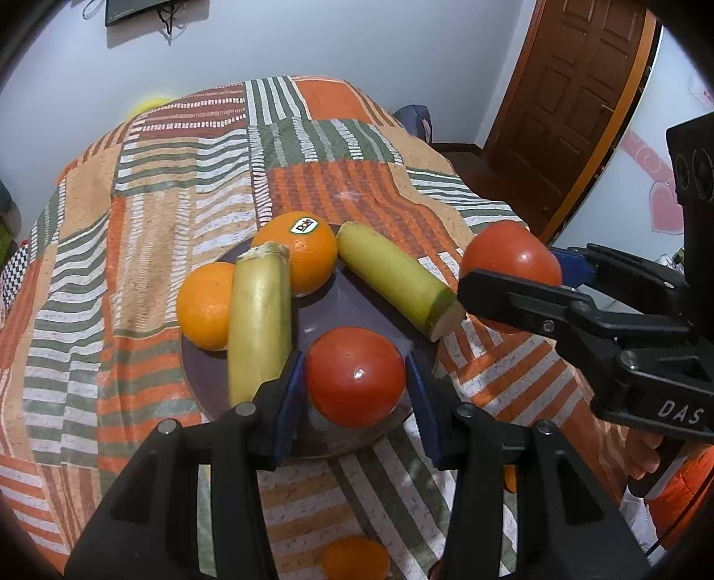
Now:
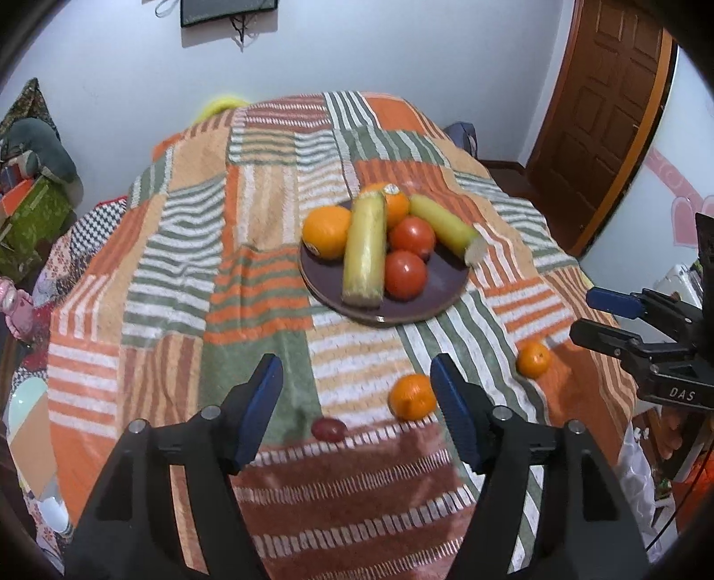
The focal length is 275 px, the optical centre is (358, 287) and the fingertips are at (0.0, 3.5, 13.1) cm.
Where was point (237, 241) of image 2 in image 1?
[114, 320]
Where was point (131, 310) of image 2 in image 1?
[31, 423]
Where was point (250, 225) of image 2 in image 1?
[124, 297]
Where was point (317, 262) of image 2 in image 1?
[205, 352]
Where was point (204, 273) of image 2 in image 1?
[85, 371]
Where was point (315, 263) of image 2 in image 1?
[203, 355]
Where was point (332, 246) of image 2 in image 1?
[211, 339]
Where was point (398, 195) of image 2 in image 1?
[318, 231]
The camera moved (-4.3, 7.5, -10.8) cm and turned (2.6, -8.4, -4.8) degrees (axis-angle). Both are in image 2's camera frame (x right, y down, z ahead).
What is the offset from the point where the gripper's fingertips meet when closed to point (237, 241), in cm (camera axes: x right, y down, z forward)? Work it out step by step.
Match in image 1: (114, 320)
Lens distortion: too large to triangulate
Estimated depth ≈ 29.9 cm
Right of the camera ≈ -14.2 cm
Down from the camera ≈ -5.5 cm
From the fingertips = (right, down, depth) − fingertips = (-14.2, -5.5, 29.9) − (0.0, 3.5, 13.1) = (-14.2, -9.0, 16.8) cm
Would closing now pinch that exact spot? no
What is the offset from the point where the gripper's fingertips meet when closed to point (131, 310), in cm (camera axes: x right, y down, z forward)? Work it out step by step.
Match in image 1: (31, 423)
Lens distortion: too large to triangulate
Estimated depth ≈ 21.7 cm
Right of the camera ≈ -24.1 cm
Down from the camera ≈ 2.4 cm
From the fingertips = (right, down, depth) − fingertips = (-24.1, 2.4, 21.7) − (0.0, 3.5, 13.1) = (-24.1, -1.1, 8.6) cm
Would closing now pinch that exact spot? no
